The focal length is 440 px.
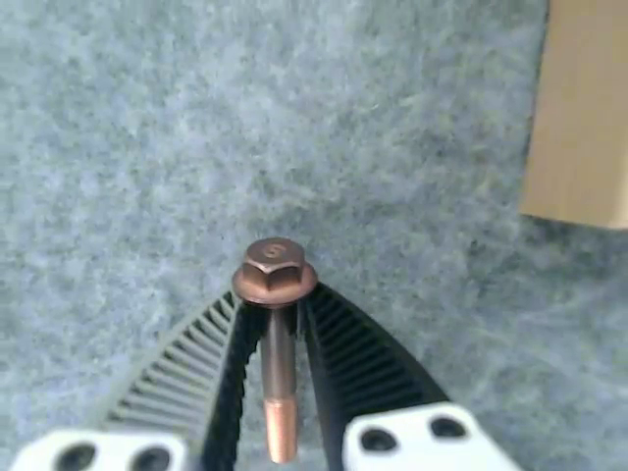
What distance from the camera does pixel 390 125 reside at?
122mm

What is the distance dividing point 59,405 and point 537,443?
14.7 cm

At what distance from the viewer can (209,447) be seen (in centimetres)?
7.6

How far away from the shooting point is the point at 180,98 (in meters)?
0.119

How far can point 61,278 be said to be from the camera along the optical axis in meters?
0.125

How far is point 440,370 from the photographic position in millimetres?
135

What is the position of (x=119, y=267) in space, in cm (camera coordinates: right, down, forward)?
(-5.5, 0.8, 12.5)

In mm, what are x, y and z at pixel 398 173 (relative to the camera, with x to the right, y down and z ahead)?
(24, -19, 124)

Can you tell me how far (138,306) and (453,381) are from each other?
0.316ft

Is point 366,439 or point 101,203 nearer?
point 366,439

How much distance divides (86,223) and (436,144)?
9.9 cm

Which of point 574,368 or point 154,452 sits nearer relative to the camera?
point 154,452

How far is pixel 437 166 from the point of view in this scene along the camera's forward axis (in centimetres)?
12.5

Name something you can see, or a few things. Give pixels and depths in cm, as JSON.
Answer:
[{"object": "box", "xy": [579, 118], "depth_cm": 10.7}, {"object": "copper hex-head bolt", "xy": [279, 339], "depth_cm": 11.8}]

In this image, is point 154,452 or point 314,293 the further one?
point 314,293

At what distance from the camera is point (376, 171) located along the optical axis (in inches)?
4.89

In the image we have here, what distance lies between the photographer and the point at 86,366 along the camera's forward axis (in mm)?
129

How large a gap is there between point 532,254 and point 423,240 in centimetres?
3.3
